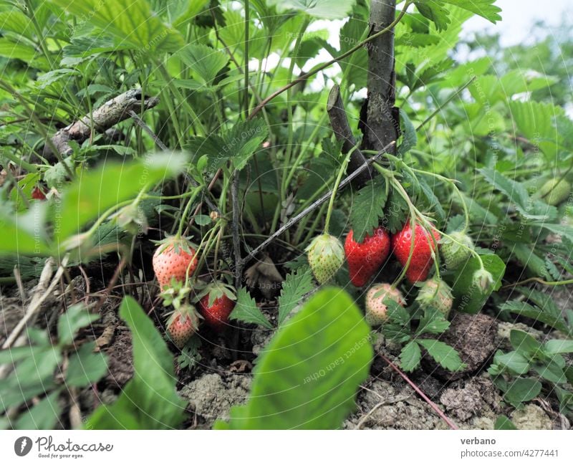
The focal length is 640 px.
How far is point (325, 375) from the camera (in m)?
0.266
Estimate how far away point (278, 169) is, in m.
0.425
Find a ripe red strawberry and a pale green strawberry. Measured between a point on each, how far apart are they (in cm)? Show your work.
Ripe red strawberry: pixel (366, 255), depth ≈ 37.3 cm
Pale green strawberry: pixel (325, 256), depth ≈ 35.1 cm
Offset across the image ≈ 2.5 cm
Depth offset = 37.3 − 35.1 = 2.2 cm
Distance = √(offset across the image² + depth offset²) = √(2.5² + 2.2²) = 3.3 cm
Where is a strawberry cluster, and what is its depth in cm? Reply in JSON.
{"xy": [405, 253], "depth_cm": 37.0}
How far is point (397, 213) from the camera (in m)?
0.367
